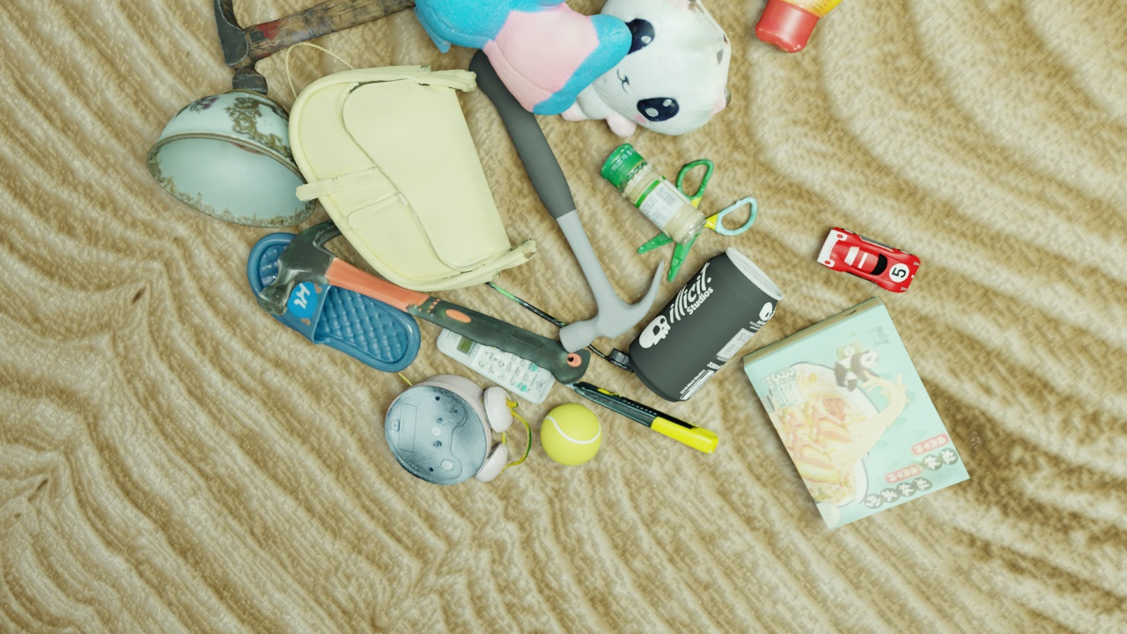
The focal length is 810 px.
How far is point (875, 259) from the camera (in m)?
0.747
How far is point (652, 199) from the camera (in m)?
0.750
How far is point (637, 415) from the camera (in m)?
0.839
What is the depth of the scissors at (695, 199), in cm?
79.2
